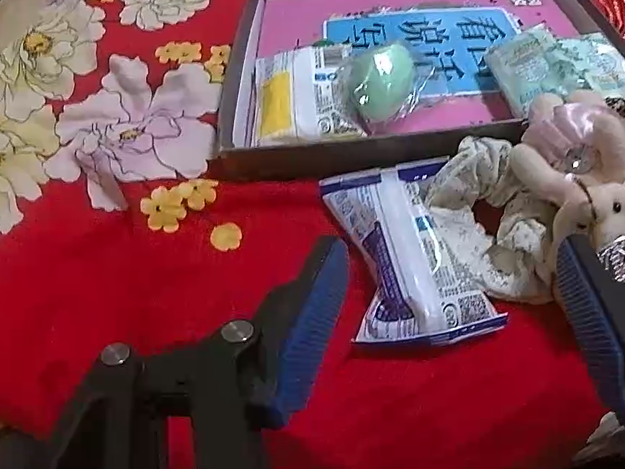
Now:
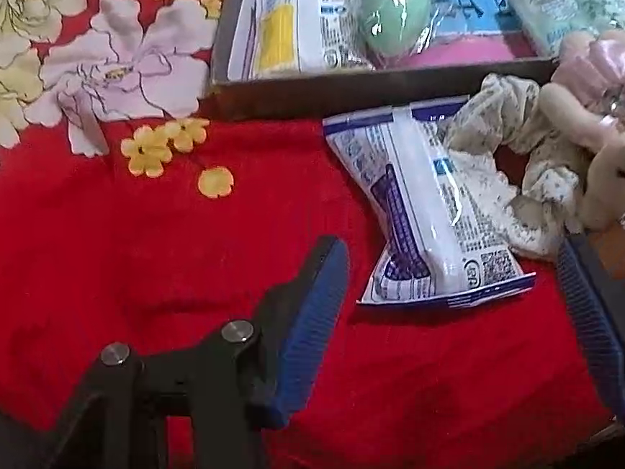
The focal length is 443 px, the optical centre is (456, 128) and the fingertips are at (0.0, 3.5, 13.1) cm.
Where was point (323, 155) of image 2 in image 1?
[320, 212]
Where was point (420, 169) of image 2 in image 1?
[403, 226]
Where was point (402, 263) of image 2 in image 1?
[390, 307]
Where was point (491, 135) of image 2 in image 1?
[468, 193]
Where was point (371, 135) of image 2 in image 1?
[361, 196]
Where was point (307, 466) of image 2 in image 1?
out of view
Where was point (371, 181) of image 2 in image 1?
[363, 236]
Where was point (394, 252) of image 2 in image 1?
[383, 298]
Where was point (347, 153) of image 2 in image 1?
[341, 210]
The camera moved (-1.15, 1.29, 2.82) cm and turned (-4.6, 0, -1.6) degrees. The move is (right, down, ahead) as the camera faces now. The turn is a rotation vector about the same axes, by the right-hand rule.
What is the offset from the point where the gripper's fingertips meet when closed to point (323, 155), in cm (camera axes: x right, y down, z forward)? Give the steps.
In image 1: (320, 212)
Lens distortion: too large to triangulate
Depth ≈ 21.9 cm
Right of the camera ≈ -6.8 cm
Down from the camera ≈ 1.3 cm
From the fingertips = (right, down, depth) − fingertips = (-6.8, 1.3, 21.9) − (0.0, 3.5, 13.1) = (-6.8, -2.2, 8.8) cm
Would closing now pinch that exact spot? no
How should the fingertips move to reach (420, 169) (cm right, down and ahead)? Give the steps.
In image 1: (403, 226)
Lens distortion: too large to triangulate
Depth ≈ 19.3 cm
Right of the camera = (x − centre x) × depth ÷ focal length = (420 − 456) × 19.3 ÷ 443 = -1.6 cm
Down from the camera = (y − centre y) × depth ÷ focal length = (169 − 128) × 19.3 ÷ 443 = 1.8 cm
From the fingertips = (right, down, depth) − fingertips = (-1.6, 1.8, 19.3) − (0.0, 3.5, 13.1) = (-1.6, -1.7, 6.2) cm
Would closing now pinch that exact spot? no
